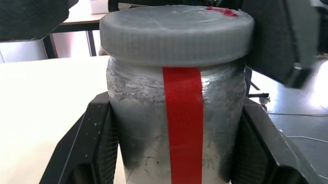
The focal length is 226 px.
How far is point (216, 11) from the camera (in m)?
0.073
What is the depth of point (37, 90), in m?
0.490
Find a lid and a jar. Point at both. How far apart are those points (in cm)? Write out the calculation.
Lid: pixel (177, 32), depth ≈ 5.6 cm
Jar: pixel (178, 133), depth ≈ 6.4 cm
Difference in the image plane ≈ 2.7 cm
Depth difference = 6.4 − 5.6 = 0.8 cm
Total distance = √(difference in the image plane² + depth difference²) = √(2.7² + 0.8²) = 2.8 cm
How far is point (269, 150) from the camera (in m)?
0.059
